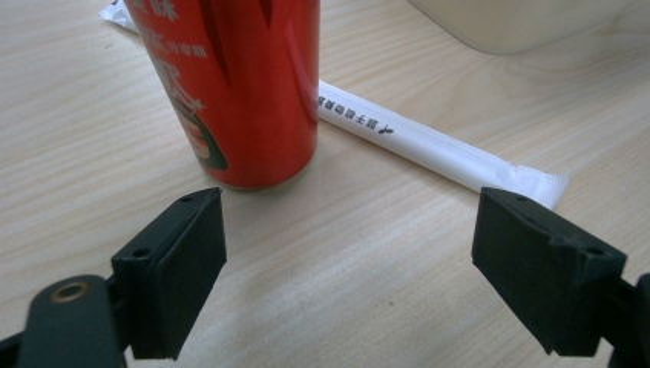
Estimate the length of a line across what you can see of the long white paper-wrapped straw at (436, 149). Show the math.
Physical size ≈ 1.8 cm
Edge pixels: (429, 169), (442, 135)
Apparent size = √((442 − 429)² + (169 − 135)²) = 36 px
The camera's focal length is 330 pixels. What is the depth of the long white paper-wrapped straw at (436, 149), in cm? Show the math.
Depth = focal length × physical size / apparent size = 330 × 1.8 / 36 = 16.5 cm
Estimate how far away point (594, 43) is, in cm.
21.9
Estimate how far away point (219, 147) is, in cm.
12.3
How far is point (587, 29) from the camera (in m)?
0.23
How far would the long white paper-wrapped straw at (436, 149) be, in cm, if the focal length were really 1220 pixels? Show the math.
Depth = focal length × physical size / apparent size = 1220 × 1.8 / 36 = 61.0 cm
